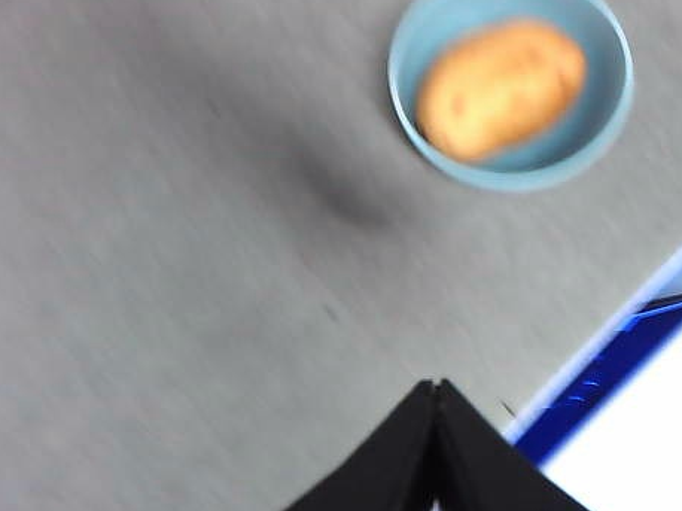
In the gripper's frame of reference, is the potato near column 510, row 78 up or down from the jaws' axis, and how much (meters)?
Shift 0.040 meters up.

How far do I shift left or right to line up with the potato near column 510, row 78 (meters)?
Close to 0.038 meters right.

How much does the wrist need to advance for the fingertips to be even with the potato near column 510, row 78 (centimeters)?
25.6 centimeters more.

